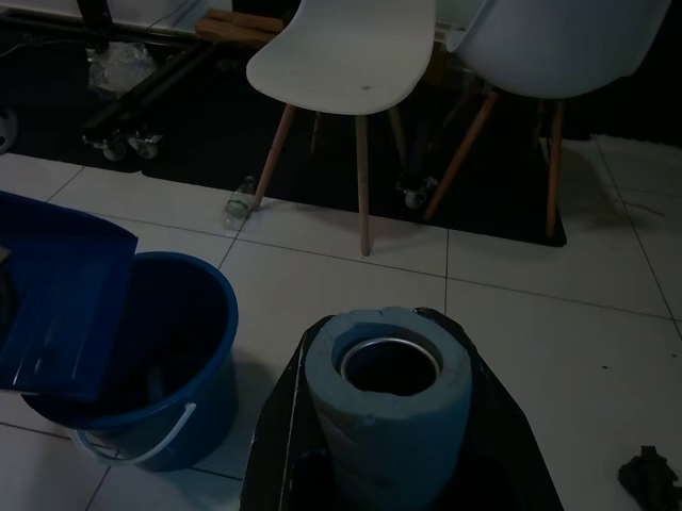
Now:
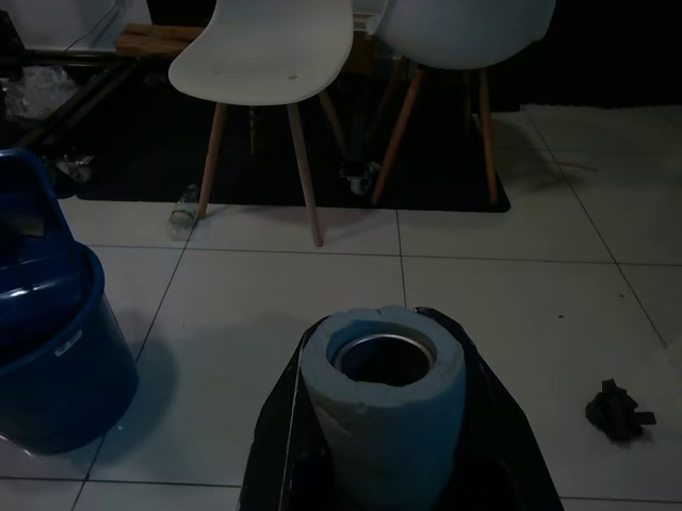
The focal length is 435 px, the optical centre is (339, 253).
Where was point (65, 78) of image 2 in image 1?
[145, 55]
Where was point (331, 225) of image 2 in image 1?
[381, 236]
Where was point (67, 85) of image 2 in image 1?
[146, 63]
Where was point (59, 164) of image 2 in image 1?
[129, 139]
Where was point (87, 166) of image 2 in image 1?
[155, 145]
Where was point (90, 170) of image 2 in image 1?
[156, 149]
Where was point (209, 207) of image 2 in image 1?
[264, 200]
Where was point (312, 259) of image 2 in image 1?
[357, 267]
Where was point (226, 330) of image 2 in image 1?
[265, 326]
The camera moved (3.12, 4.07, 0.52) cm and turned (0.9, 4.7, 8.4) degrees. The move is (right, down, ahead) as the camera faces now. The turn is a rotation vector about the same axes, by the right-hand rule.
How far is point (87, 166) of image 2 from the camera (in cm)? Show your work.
Same point in image 1: (155, 145)
Lens distortion: small
Corrected for the turn = (155, 145) rotated by (-0.9, -4.7, -8.4) degrees = (98, 180)
Shift in y = 180 − 166 = 14 px
Pixels from centre = 180 − 253 = -73 px
Depth = (focal length × move down − pixels from centre × move ahead) / shift = (435 × 4.07 − (-73) × 0.52) / 14 = (1770.45 − (-37.96)) / 14 = 1808.41 / 14 = 129.2 cm
